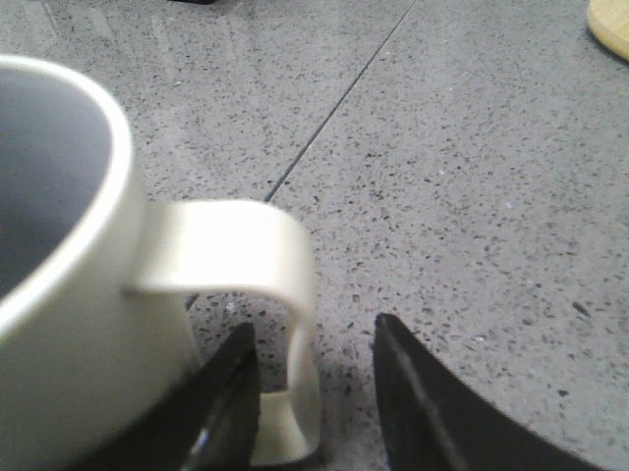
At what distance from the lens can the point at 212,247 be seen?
68mm

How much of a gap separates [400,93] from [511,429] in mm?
219

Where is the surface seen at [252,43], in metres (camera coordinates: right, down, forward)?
(-0.038, -0.117, 0.314)

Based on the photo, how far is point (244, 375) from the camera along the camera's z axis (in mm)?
91

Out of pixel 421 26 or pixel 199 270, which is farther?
pixel 421 26

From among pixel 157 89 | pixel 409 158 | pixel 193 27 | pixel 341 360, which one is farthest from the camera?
pixel 193 27

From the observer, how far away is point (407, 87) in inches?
10.49

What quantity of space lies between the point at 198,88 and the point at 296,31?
9.0 centimetres

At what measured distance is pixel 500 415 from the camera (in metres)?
0.07

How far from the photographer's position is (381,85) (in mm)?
269

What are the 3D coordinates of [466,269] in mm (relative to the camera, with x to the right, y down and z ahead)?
(55, 16, 173)

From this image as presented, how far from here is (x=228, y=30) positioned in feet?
1.08

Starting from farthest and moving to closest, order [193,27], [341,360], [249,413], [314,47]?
[193,27]
[314,47]
[341,360]
[249,413]

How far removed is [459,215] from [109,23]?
28.8 centimetres

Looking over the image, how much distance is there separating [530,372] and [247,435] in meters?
0.09

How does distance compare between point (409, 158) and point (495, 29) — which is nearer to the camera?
point (409, 158)

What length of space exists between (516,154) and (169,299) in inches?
7.37

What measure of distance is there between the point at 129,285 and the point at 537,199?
17.8cm

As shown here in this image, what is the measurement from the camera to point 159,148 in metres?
0.23

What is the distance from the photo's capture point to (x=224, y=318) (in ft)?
0.53

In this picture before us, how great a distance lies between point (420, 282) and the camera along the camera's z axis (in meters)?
0.17

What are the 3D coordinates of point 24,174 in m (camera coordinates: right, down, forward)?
(-0.058, -0.010, 0.098)

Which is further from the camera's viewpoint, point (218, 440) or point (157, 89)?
point (157, 89)
